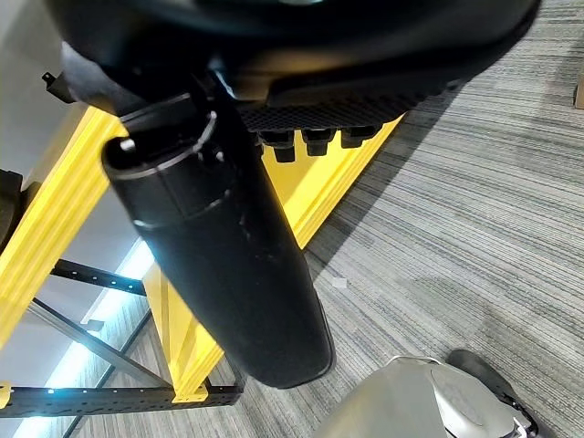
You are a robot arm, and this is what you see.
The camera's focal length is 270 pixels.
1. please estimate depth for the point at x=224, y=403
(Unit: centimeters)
76.0
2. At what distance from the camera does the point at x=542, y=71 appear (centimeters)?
60.7
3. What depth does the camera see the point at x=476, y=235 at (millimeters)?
570
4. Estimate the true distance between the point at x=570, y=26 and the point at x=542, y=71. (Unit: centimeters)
13.4
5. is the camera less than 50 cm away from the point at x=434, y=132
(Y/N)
N
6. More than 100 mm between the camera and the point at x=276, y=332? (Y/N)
N
